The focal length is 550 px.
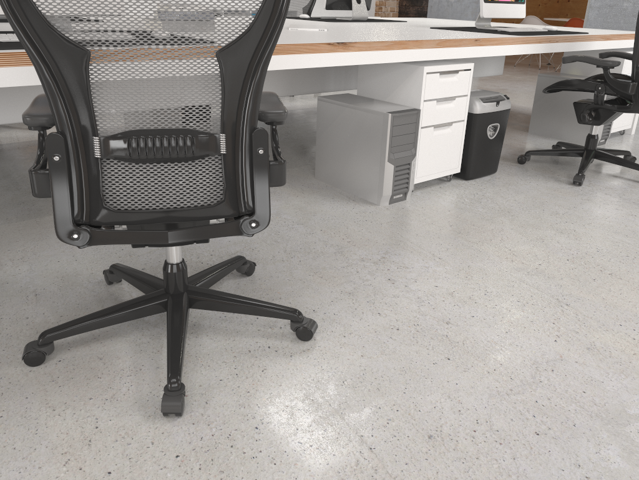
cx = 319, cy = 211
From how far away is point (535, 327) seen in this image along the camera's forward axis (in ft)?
5.67

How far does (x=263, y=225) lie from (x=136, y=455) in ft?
1.88

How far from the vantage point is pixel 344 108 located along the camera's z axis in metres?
2.75

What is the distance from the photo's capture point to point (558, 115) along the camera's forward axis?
4120 millimetres

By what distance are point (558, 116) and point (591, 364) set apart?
9.78 ft

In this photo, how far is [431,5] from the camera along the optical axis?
27.9 ft

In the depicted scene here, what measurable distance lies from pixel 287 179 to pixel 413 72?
879 mm

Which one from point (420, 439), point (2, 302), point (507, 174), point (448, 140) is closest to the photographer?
point (420, 439)

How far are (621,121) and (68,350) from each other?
13.6ft

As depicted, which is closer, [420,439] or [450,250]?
[420,439]

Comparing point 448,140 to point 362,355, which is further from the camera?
point 448,140

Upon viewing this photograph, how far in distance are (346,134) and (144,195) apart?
1.67 metres

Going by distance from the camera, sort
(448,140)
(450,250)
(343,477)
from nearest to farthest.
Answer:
(343,477) < (450,250) < (448,140)

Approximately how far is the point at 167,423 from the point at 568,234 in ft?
6.22

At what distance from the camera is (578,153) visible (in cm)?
336

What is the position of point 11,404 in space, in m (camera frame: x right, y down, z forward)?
(-0.75, 0.46, 1.34)

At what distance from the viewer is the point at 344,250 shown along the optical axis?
2.21m

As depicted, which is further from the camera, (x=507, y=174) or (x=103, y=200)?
(x=507, y=174)

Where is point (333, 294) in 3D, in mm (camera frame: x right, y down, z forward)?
(48, 279, 1883)

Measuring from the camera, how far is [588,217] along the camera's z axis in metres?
2.64

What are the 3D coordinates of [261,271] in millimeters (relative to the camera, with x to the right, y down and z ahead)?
(-213, 218, 2020)

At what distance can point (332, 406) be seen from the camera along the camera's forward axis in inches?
53.8

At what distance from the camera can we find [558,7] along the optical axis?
1197 centimetres
